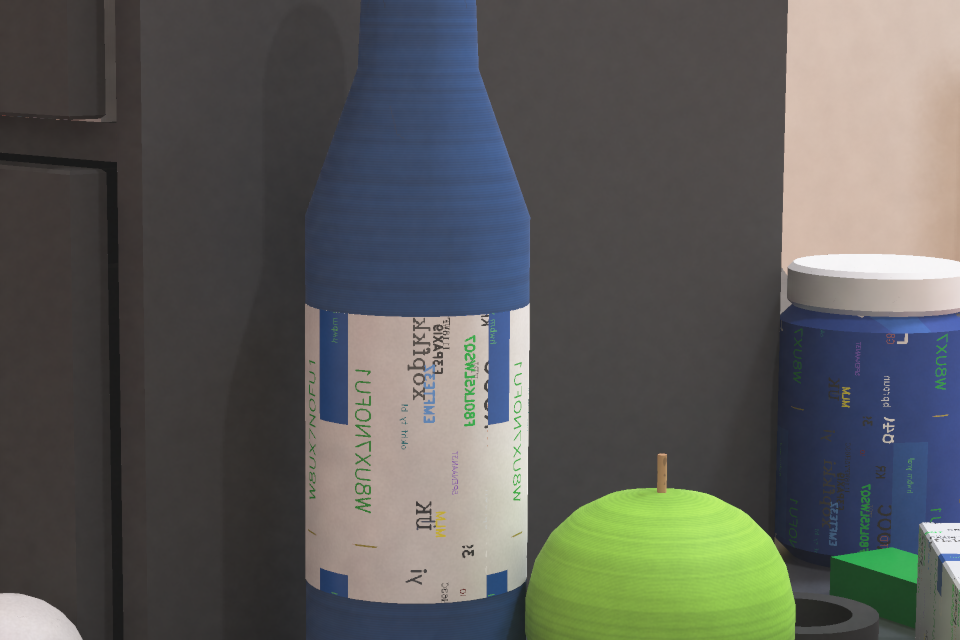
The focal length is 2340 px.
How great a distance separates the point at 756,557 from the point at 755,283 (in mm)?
217

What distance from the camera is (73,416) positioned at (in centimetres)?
61.3

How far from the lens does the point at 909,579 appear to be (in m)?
0.74

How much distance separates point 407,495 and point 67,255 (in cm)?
10.8

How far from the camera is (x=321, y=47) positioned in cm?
64.4

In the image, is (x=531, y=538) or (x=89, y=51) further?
(x=531, y=538)

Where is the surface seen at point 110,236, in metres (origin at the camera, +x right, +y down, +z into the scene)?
(-0.154, -0.035, 0.976)

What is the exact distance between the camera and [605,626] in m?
0.59

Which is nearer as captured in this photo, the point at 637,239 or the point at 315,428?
the point at 315,428

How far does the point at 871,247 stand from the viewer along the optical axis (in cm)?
370.6

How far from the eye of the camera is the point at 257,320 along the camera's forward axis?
63.7 cm

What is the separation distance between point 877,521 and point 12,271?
32.5 cm

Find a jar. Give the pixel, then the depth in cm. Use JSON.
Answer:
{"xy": [867, 403], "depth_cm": 79.5}

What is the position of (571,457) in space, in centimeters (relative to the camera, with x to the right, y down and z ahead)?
(2.9, 4.4, 74.1)

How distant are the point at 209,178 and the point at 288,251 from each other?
0.04 m

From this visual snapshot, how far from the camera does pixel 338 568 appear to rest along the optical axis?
612 millimetres

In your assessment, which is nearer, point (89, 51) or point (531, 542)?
point (89, 51)

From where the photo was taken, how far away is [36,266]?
0.62 meters
